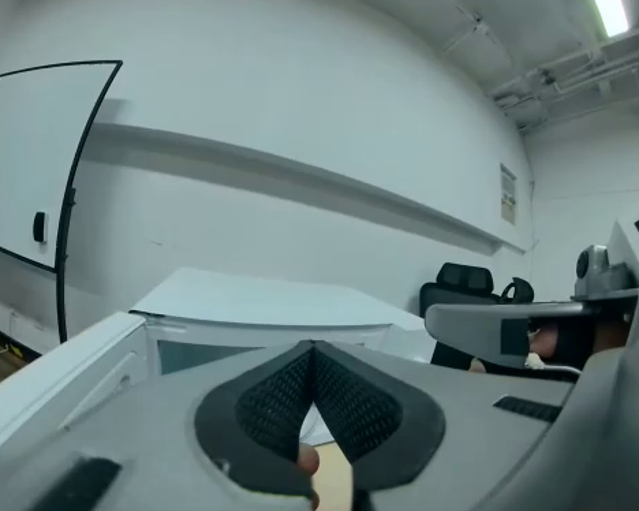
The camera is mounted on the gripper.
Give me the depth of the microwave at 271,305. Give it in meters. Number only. 0.303
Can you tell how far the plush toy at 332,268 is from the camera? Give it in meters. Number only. no plush toy visible
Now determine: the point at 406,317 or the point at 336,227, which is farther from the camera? point at 336,227
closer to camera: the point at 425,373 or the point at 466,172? point at 425,373
